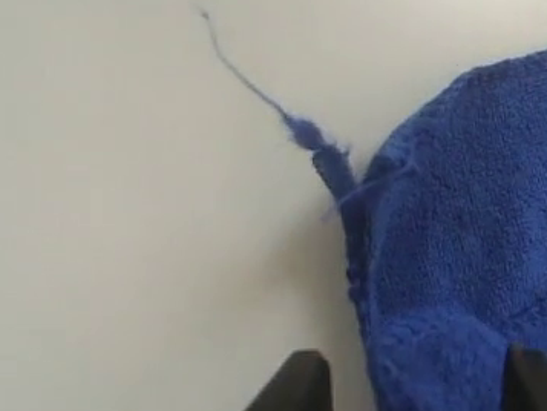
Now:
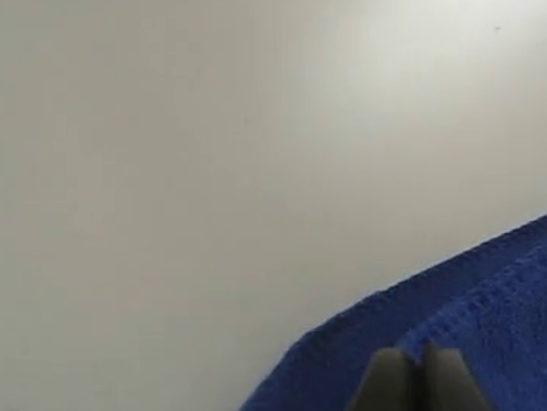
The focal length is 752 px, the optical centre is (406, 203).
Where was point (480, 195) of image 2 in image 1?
out of view
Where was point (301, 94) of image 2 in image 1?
out of view
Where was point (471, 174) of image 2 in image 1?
out of view
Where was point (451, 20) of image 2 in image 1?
out of view
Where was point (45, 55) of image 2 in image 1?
out of view
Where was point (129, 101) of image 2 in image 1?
out of view
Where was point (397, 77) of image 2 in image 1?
out of view
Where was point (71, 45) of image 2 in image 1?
out of view
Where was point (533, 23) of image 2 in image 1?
out of view
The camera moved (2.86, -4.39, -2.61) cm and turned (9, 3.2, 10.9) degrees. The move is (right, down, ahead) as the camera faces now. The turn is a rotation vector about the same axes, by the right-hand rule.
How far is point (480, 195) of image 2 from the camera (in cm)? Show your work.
Match in image 1: out of view, so can't triangulate
Depth ~ 30.7 cm
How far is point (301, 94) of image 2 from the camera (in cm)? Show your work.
Match in image 1: out of view, so can't triangulate
Depth ~ 29.4 cm
